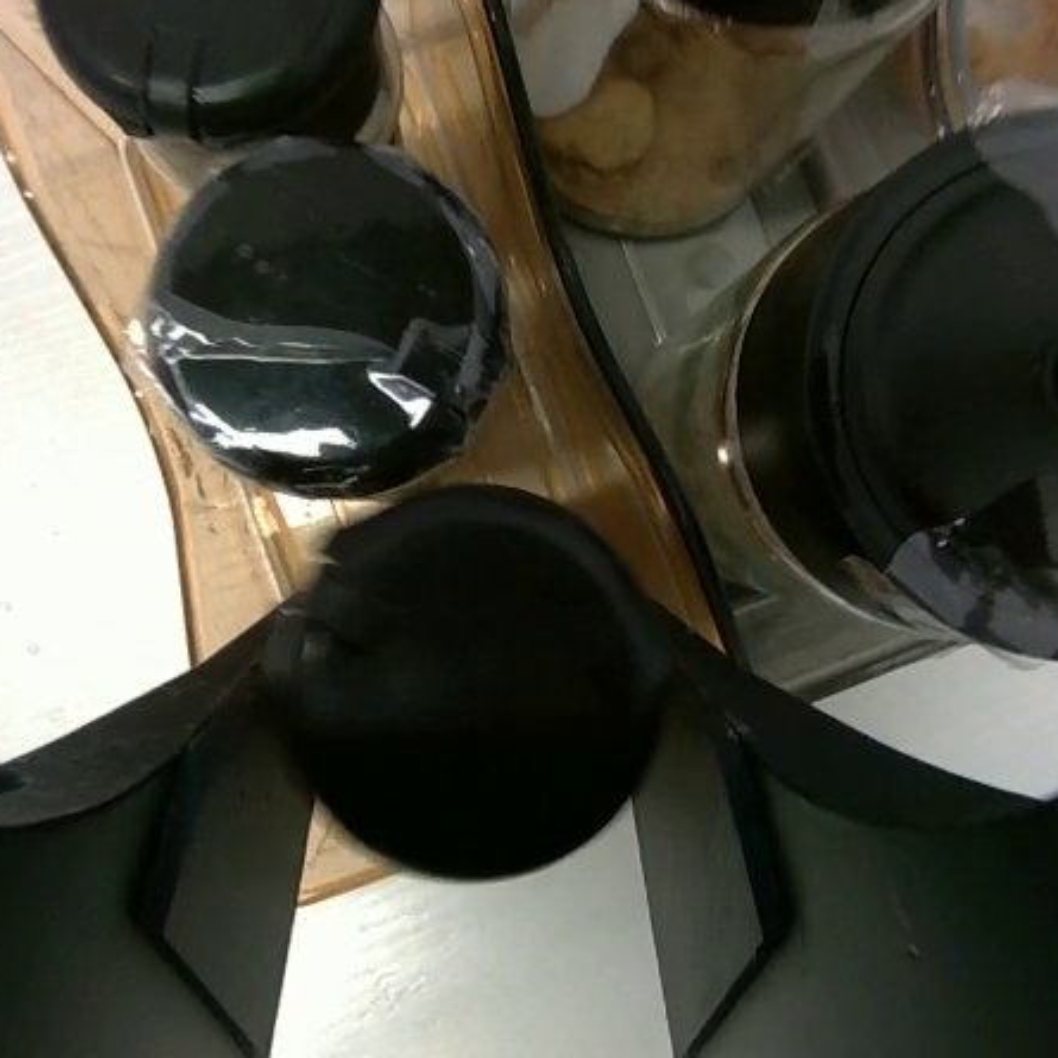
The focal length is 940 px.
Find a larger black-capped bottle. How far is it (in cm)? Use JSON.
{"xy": [1002, 381], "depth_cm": 9.8}
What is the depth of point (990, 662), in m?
0.213
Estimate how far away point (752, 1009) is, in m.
0.078
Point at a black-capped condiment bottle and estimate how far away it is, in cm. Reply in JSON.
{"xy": [467, 738], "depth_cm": 11.2}
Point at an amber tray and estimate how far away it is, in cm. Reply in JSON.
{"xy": [22, 101], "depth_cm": 21.0}
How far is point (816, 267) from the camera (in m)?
0.109
